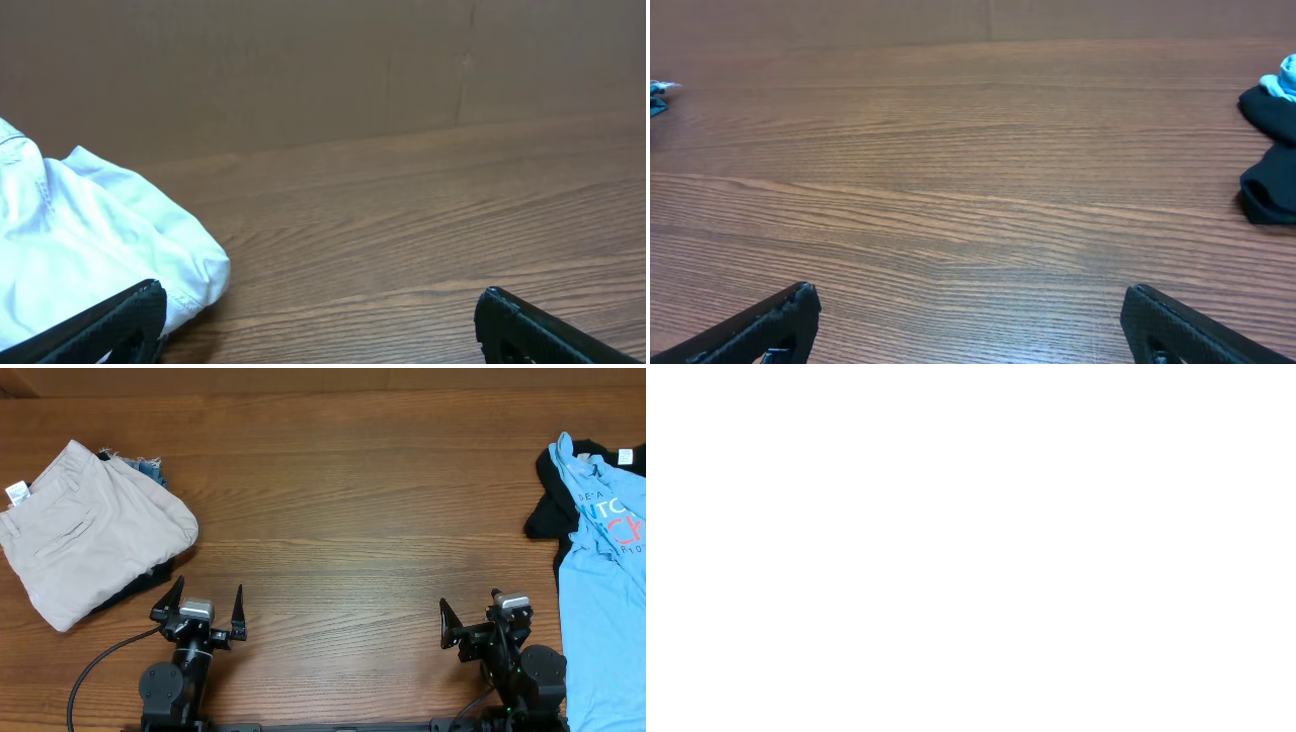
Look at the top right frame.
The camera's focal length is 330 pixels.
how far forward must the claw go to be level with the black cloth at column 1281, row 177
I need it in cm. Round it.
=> 17
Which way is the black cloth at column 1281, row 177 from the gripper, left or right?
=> right
